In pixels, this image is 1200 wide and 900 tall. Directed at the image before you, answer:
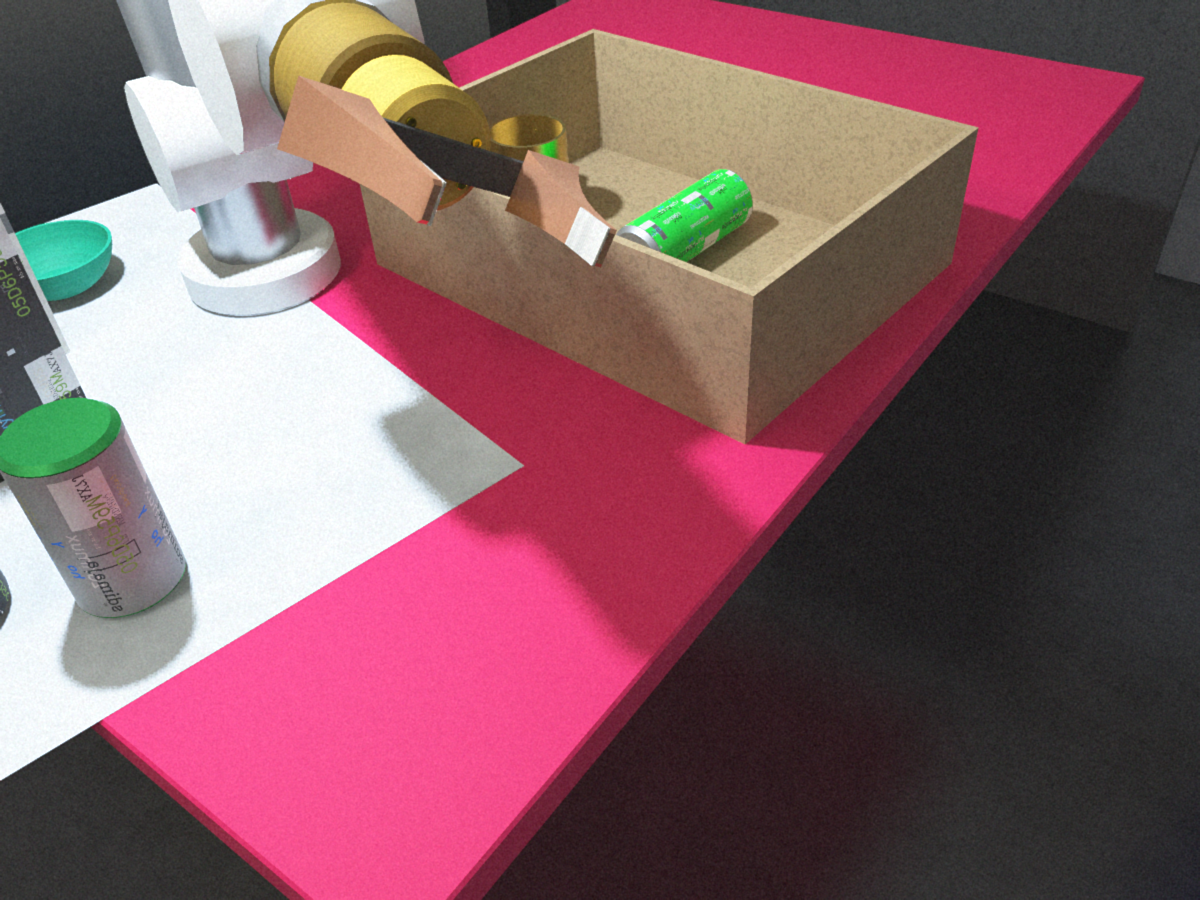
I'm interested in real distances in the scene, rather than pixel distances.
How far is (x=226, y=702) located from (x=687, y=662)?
0.886 metres

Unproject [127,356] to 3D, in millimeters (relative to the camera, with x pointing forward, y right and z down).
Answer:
(824, -380, -75)

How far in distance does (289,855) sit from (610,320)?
40.7cm

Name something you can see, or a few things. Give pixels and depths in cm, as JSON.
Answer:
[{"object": "can", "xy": [92, 505], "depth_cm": 55.6}]

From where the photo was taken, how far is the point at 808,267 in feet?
2.190

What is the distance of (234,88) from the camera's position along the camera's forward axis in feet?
1.741

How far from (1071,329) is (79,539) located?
5.895 ft

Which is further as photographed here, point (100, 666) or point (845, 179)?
point (845, 179)

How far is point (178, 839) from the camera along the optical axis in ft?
3.994

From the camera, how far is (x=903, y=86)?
1.156 meters

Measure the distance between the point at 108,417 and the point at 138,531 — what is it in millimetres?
69

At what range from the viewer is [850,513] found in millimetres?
1572

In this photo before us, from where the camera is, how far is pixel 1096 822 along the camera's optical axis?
1176 millimetres

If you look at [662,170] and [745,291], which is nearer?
[745,291]

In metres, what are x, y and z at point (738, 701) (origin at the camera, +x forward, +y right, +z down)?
(1.325, 0.179, 0.326)

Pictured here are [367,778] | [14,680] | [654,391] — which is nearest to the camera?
[367,778]

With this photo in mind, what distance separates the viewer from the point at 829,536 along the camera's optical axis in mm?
1537

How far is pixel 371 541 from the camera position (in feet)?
2.139
